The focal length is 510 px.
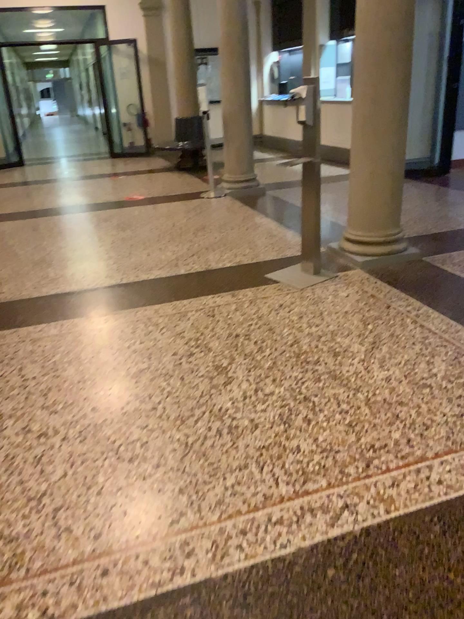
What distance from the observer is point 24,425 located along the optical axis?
229 cm

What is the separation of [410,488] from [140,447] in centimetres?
104

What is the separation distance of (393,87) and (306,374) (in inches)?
86.9

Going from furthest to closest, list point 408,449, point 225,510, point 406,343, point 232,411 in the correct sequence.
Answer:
point 406,343, point 232,411, point 408,449, point 225,510

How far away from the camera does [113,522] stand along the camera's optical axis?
1736 mm

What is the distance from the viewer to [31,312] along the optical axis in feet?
11.6

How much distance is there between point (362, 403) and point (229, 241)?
2645 millimetres

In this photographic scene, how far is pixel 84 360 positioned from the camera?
2.84 meters

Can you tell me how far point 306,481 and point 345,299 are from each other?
1762mm

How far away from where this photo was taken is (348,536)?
63.9 inches

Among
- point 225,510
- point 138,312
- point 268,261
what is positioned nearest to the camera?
point 225,510

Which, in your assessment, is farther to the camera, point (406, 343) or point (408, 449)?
point (406, 343)

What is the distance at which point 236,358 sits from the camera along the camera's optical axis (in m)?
2.76

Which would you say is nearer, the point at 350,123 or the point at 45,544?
the point at 45,544

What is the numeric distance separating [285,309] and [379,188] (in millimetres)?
1248

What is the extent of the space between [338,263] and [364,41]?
1.56m

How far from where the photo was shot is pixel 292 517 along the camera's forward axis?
170 cm

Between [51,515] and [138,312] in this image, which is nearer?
[51,515]

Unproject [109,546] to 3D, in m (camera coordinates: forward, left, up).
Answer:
(1.64, 0.39, -0.78)

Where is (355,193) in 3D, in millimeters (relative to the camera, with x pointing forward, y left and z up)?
(3865, -934, 821)

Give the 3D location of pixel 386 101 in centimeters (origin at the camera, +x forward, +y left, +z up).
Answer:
(357, -108, 139)

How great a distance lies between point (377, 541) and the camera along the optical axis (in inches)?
63.1

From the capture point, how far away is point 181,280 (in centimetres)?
388
